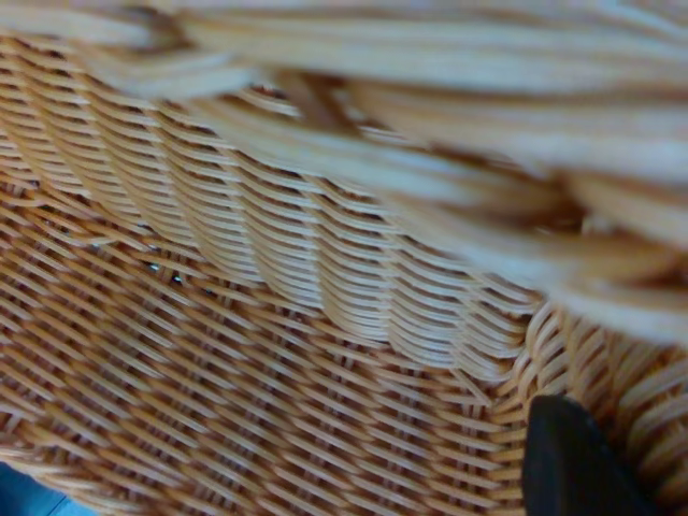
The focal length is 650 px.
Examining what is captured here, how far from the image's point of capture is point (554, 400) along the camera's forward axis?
0.12 m

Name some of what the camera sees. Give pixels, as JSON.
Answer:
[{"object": "brown basket", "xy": [270, 355]}]

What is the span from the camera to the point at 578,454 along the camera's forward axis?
0.10 m

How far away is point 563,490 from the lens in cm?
9.2

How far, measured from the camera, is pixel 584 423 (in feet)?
0.36
